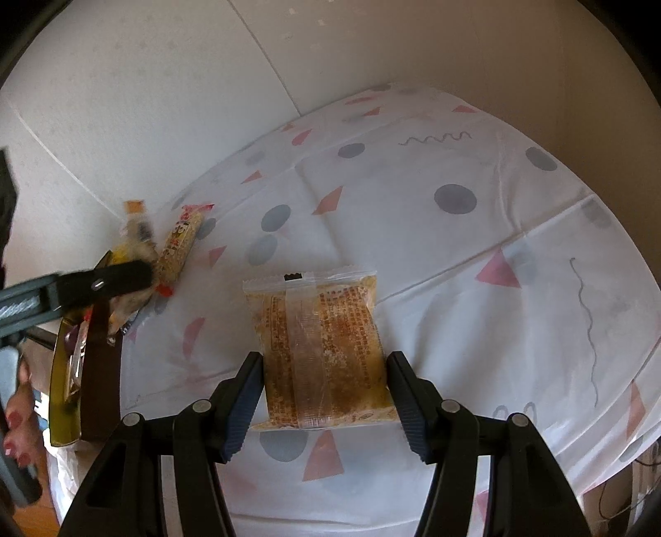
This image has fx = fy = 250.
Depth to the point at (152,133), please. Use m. 0.283 meters.
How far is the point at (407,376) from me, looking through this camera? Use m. 0.091 meters.
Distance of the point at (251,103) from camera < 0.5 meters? Yes.
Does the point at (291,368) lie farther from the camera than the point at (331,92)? No.
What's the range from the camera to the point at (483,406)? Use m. 0.096 meters.
